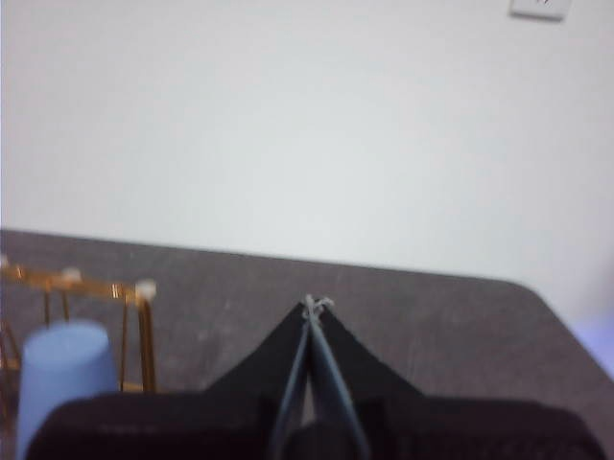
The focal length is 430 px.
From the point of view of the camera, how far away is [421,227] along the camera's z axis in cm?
80.4

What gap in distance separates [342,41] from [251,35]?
14.5cm

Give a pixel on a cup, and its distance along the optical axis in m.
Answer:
(59, 378), 0.311 m

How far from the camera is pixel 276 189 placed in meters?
0.79

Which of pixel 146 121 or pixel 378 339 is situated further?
pixel 146 121

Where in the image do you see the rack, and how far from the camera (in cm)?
(82,284), 37.0 cm

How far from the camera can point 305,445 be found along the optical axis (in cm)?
11.2

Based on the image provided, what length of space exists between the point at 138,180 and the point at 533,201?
715mm

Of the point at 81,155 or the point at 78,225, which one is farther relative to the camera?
the point at 78,225

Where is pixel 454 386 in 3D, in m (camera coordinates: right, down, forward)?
(0.174, 0.197, 0.541)

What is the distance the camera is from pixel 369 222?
2.650 feet

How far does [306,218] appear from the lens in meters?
0.81

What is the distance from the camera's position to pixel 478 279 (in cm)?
83.3

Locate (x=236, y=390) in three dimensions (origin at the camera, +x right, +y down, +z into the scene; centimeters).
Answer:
(-1.4, 3.0, 8.0)

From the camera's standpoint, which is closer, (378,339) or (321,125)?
(378,339)

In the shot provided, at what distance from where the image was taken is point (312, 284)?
74.9 centimetres

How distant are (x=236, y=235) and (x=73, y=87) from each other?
37.5cm

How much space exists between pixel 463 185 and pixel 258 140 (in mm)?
371

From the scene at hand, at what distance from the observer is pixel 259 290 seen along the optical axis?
71.0cm
